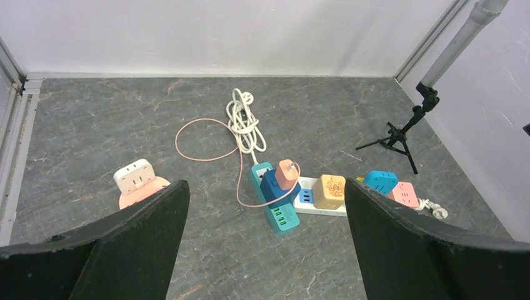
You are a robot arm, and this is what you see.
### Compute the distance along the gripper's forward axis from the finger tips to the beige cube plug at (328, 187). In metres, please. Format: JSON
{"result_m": 0.210}

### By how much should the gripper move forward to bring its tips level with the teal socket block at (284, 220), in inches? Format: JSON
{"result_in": 6.3}

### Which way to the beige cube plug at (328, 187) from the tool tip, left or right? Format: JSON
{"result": "right"}

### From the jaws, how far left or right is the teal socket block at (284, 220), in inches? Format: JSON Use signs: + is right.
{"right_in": 1.3}

